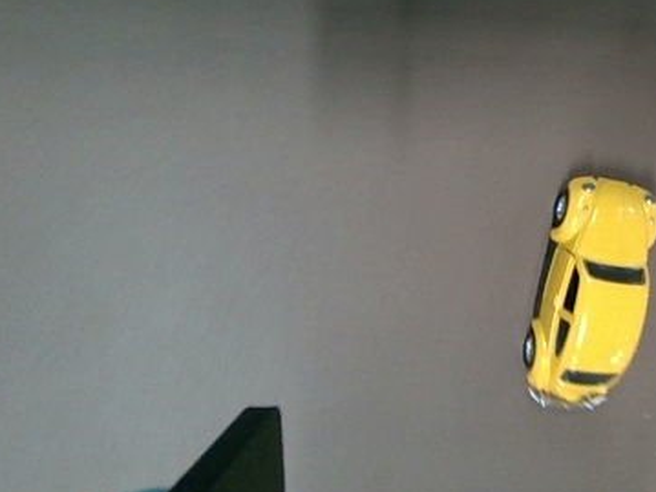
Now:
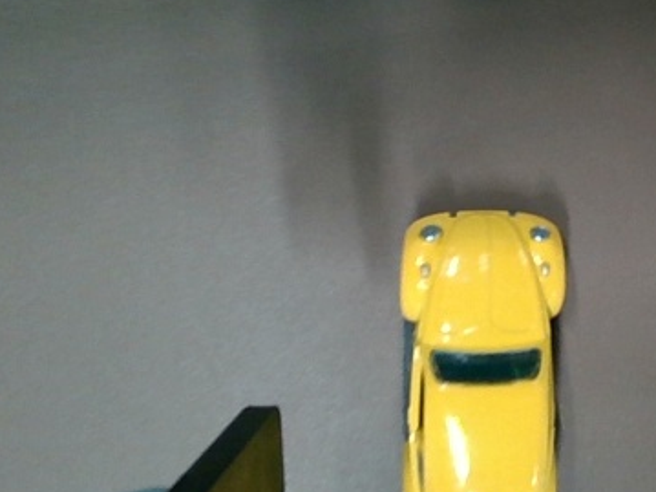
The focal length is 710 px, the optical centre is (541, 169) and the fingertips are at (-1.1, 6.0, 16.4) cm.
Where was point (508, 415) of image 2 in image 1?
[622, 304]
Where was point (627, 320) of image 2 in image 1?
out of view
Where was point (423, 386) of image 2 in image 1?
[575, 280]
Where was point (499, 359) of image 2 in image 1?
[621, 270]
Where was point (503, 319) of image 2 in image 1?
[627, 246]
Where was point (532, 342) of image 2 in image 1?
[639, 263]
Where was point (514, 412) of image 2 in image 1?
[626, 303]
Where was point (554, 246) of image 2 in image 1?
out of view
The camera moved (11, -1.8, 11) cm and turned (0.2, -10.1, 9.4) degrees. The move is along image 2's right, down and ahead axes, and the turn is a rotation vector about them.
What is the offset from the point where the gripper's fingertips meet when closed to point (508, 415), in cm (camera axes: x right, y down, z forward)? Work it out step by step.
Same point in image 1: (622, 304)
Lens distortion: small
Corrected for the turn = (622, 304) rotated by (-0.2, 10.1, -9.4) degrees = (775, 286)
Parallax in x = 775 - 508 = 267 px
Pixels from centre = 775 - 541 = 234 px
Depth = (focal length × move right - pixels from centre × move ahead) / parallax = (710 × 11 - 234 × 11) / 267 = (7810 - 2574) / 267 = 5236 / 267 = 19.6 cm
Right of the camera = (x - centre x) × depth / focal length = (508 - 541) × 19.6 / 710 = -0.9 cm
Down from the camera = (y - centre y) × depth / focal length = (415 - 169) × 19.6 / 710 = 6.8 cm
Offset = (right, down, depth) - fingertips = (-0.9, 6.8, 19.6) - (-1.1, 6.0, 16.4) = (0.2, 0.8, 3.2) cm
Between the fingers? no
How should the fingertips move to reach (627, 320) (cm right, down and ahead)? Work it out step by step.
Same point in image 1: out of view, so can't triangulate
Estimated depth ≈ 23.2 cm
Right of the camera = (x - centre x) × depth / focal length = (627 - 541) × 23.2 / 710 = 2.8 cm
Down from the camera = (y - centre y) × depth / focal length = (320 - 169) × 23.2 / 710 = 4.9 cm
Offset = (right, down, depth) - fingertips = (2.8, 4.9, 23.2) - (-1.1, 6.0, 16.4) = (3.9, -1.1, 6.8) cm
Between the fingers? no
